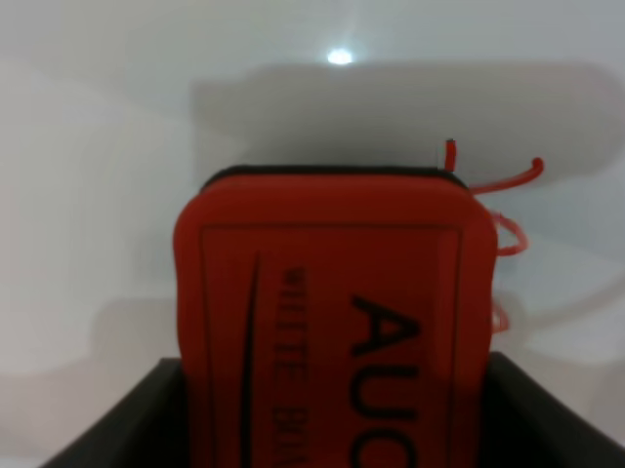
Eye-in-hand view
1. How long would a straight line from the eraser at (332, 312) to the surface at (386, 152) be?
~58 millimetres
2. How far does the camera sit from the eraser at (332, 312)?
~114 millimetres
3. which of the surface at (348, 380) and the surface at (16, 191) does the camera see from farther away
the surface at (16, 191)
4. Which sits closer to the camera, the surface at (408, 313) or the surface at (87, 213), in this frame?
the surface at (408, 313)
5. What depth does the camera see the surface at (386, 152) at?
~156 millimetres
